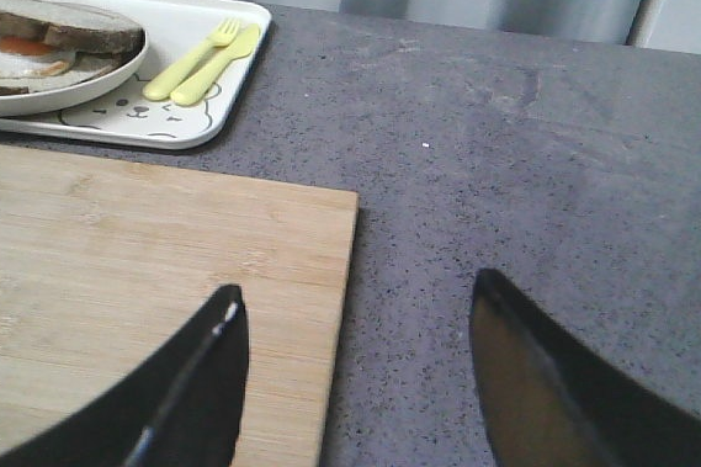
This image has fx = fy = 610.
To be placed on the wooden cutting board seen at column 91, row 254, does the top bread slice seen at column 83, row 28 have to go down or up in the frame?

down

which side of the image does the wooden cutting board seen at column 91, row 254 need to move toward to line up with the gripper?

right

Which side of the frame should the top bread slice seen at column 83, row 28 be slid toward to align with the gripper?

right

